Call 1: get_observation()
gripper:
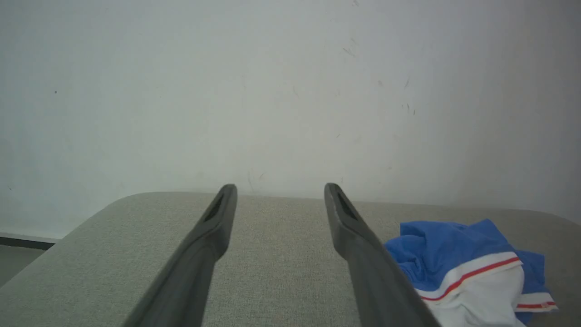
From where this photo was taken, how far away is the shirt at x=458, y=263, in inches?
9.5
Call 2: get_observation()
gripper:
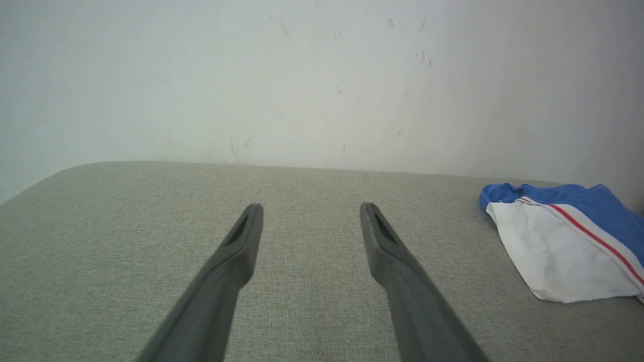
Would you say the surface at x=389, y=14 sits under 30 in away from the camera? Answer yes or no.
yes
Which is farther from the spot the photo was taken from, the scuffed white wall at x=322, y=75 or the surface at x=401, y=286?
scuffed white wall at x=322, y=75
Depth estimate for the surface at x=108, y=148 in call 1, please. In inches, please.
24.3
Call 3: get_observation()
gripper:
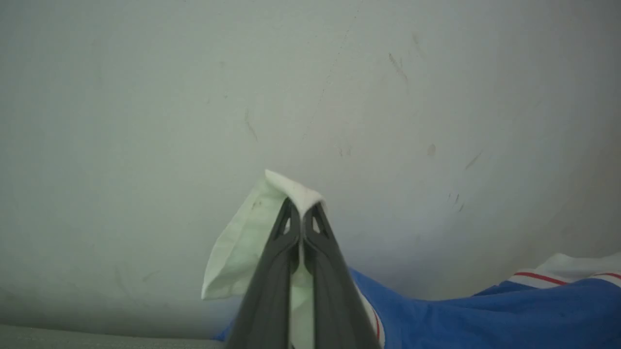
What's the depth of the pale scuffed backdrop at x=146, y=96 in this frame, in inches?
7.7
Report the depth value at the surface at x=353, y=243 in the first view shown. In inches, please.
2.9
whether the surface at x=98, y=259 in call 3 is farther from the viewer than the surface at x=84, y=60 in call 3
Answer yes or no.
yes
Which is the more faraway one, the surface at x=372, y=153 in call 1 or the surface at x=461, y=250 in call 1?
surface at x=372, y=153 in call 1
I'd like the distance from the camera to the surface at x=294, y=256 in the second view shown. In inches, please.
9.9
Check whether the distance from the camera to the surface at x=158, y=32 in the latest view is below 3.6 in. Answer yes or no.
no
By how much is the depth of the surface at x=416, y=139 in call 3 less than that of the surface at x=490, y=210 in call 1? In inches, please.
9.6
